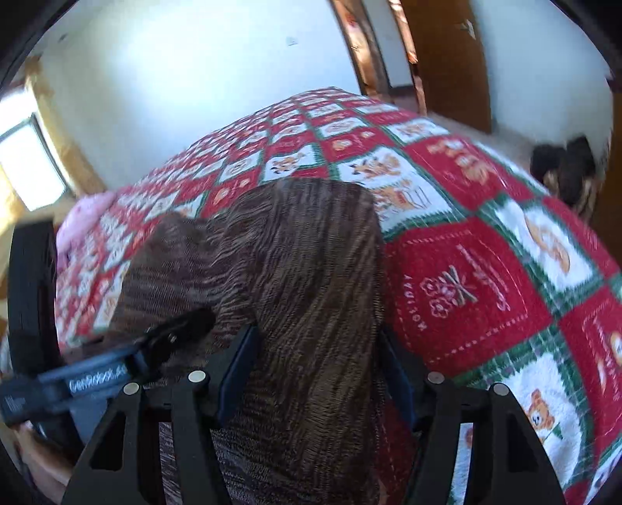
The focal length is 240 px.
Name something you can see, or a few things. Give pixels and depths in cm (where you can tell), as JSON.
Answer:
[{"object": "bedspread", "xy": [486, 280], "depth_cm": 10.9}, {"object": "dark bag", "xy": [564, 167]}, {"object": "pink cloth", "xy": [82, 218]}]

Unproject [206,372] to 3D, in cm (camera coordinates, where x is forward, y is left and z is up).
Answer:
(7.2, 3.7, -3.7)

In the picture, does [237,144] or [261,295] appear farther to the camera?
[237,144]

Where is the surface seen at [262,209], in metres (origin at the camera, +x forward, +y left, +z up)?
(0.157, 0.035, 0.039)

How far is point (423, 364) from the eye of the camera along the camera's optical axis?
78 mm

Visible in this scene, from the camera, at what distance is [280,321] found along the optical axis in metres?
0.111

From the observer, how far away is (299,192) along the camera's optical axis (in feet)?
0.514

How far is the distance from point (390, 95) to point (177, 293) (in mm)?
4129

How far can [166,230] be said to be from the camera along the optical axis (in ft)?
0.598

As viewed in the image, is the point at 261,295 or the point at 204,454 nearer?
the point at 204,454

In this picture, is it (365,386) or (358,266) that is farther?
(358,266)

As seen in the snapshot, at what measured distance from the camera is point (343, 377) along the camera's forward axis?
3.60 inches

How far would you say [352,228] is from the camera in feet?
0.447

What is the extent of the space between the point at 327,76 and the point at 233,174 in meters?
1.962

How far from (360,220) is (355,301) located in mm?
52

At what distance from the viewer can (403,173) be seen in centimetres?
20.4

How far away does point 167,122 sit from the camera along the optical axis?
1.586 meters

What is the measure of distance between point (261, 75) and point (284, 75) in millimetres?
200
